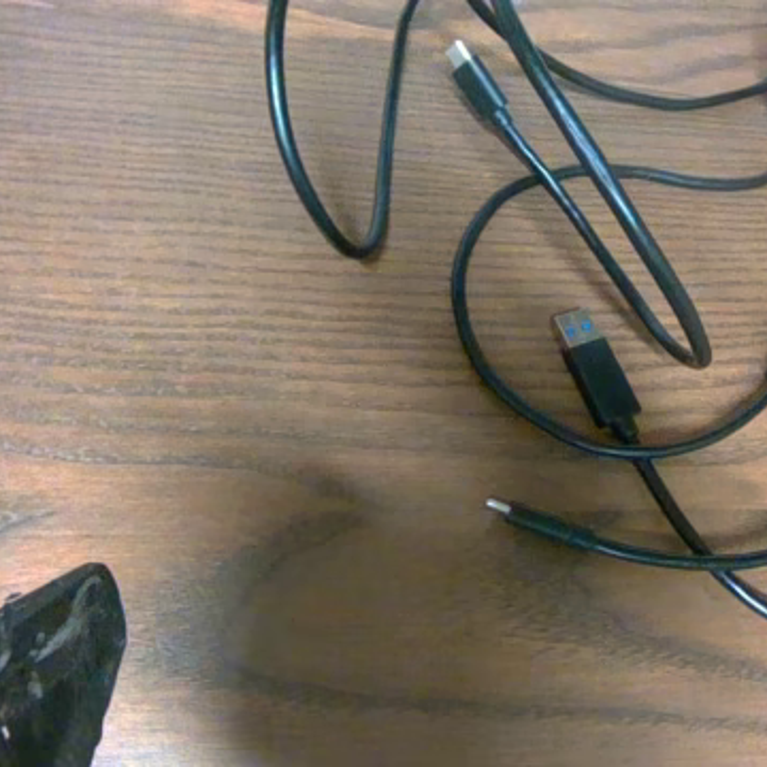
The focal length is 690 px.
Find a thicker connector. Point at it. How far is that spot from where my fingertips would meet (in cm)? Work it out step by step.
Where the fingertips would meet: at (454, 634), depth ≈ 9.5 cm
Thicker connector: at (474, 77), depth ≈ 24.3 cm
Forward = object depth - fingertip depth = 24.3 - 9.5 = 14.8 cm
Right of the fingertips ≈ 0.6 cm
Down from the fingertips ≈ -14.2 cm
Straight-line distance = √(forward² + right² + down²) = √(14.8² + 0.6² + (-14.2)²) = 20.5 cm
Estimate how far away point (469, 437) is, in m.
0.21
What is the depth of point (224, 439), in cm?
19.4
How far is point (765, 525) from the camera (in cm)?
21.9
